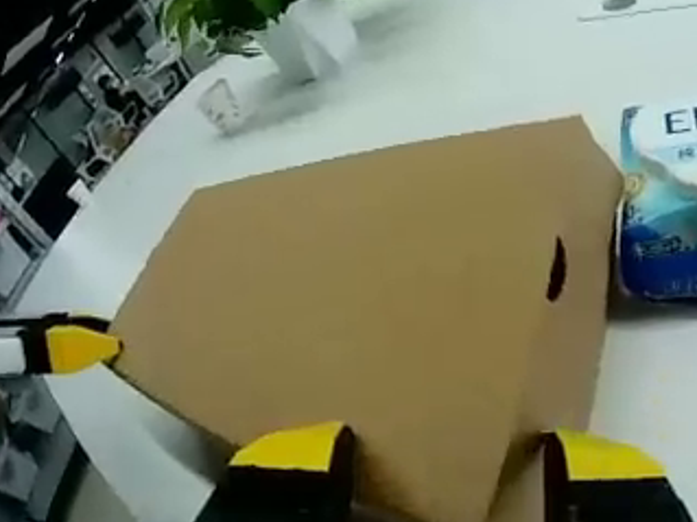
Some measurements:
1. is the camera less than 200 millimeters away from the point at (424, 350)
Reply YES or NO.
YES
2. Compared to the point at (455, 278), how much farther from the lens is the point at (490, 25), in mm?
348 millimeters
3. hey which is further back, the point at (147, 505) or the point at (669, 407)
the point at (147, 505)
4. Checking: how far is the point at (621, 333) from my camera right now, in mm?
185 millimeters
